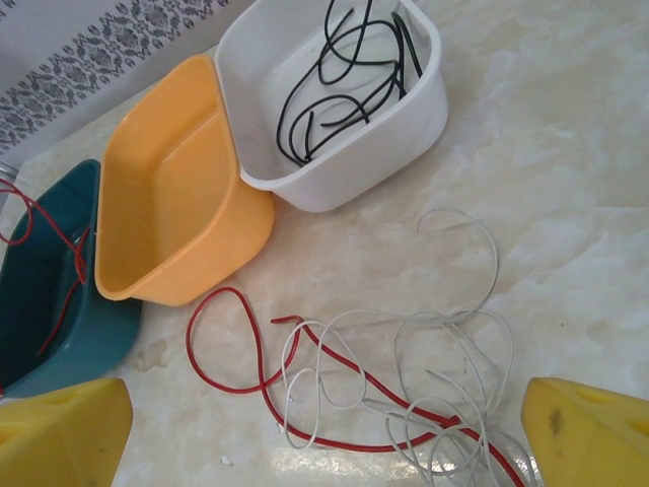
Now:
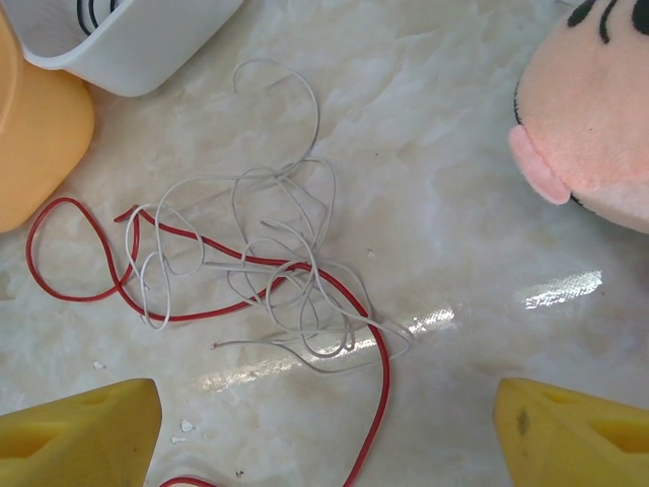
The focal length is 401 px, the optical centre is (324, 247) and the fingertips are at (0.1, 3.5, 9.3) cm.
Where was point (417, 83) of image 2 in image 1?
[618, 258]
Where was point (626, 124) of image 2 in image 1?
out of view
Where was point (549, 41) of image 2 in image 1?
out of view
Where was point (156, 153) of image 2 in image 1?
[322, 267]
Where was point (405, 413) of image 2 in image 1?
out of view
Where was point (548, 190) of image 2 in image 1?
out of view
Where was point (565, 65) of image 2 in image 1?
out of view
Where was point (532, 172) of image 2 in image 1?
out of view
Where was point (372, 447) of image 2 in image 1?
out of view
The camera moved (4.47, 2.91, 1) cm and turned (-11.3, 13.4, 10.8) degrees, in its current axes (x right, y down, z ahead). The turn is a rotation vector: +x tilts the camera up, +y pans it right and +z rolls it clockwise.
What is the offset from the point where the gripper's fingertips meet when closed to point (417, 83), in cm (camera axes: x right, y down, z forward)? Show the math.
Match in image 1: (618, 258)
Lens distortion: small
With the camera's turn undone = (618, 258) rotated by (11.3, -13.4, -10.8) degrees = (489, 140)
Disparity in x = 489 - 417 = 72 px
Pixels from centre = 489 - 324 = 165 px
Depth = (focal length * move right - pixels from centre * move ahead) / disparity = (401 * 4.47 - 165 * 1) / 72 = (1792.47 - 165) / 72 = 1627.47 / 72 = 22.6 cm
Right of the camera = (x - centre x) * depth / focal length = (417 - 324) * 22.6 / 401 = 5.2 cm
Down from the camera = (y - centre y) * depth / focal length = (83 - 247) * 22.6 / 401 = -9.2 cm
From the fingertips = (right, down, depth) - fingertips = (5.2, -9.2, 22.6) - (0.1, 3.5, 9.3) = (5.1, -12.7, 13.3) cm
Between the fingers? no
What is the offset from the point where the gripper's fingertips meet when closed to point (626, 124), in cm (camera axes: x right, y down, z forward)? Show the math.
Match in image 1: out of view, so can't triangulate
Estimated depth ~ 11.1 cm
Right of the camera ~ 8.5 cm
Down from the camera ~ -3.5 cm
From the fingertips = (right, down, depth) - fingertips = (8.5, -3.5, 11.1) - (0.1, 3.5, 9.3) = (8.4, -7.0, 1.8) cm
Between the fingers? no
